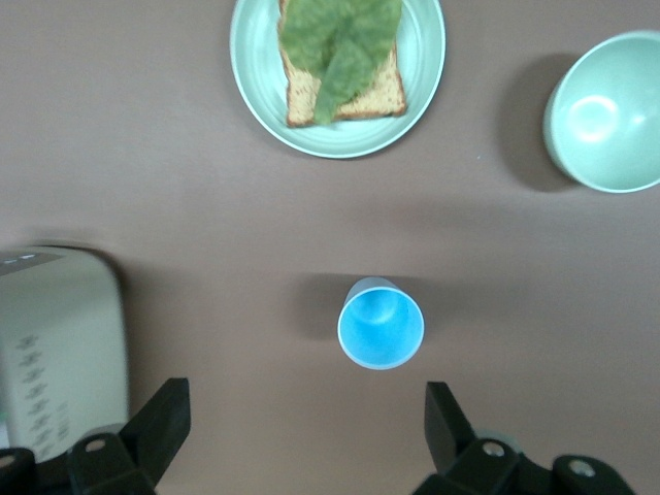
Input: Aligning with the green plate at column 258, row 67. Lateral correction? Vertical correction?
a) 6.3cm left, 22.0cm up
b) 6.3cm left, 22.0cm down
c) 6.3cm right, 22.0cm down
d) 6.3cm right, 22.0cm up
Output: a) 6.3cm left, 22.0cm up
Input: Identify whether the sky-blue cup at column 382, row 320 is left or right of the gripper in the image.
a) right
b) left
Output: a) right
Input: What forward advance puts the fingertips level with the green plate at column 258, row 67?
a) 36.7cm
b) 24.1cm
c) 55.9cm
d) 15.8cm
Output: b) 24.1cm
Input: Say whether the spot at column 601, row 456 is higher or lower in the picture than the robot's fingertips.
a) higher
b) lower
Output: b) lower
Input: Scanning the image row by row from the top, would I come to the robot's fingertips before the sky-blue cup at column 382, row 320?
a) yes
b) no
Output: b) no
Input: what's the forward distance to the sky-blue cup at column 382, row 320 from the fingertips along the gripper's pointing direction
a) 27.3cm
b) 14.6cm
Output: a) 27.3cm
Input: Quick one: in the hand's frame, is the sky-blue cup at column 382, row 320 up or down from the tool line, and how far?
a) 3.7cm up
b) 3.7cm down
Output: b) 3.7cm down
